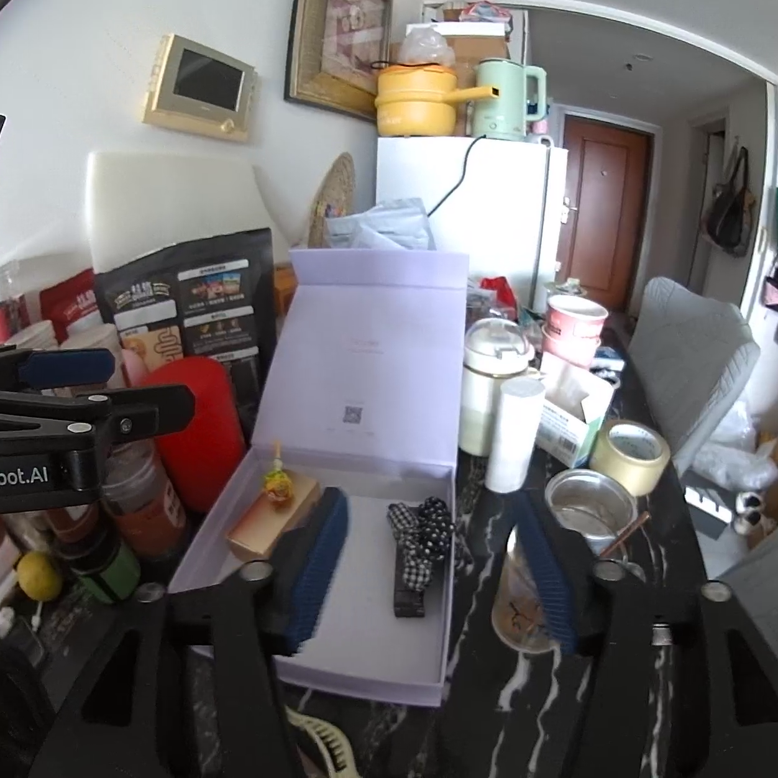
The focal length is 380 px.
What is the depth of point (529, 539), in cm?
10.4
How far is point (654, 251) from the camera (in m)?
2.87
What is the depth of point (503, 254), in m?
0.95
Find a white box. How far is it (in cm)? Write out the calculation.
Pixel: (576, 400)
Opposite edges: (546, 451), (581, 368)
Size in pixels = sqrt((581 - 546)**2 + (451 - 368)**2) = 90 px
True size ~ 11.6 cm
Distance from the camera = focal length * true size / size in pixels = 380 * 11.6 / 90 = 49.0 cm
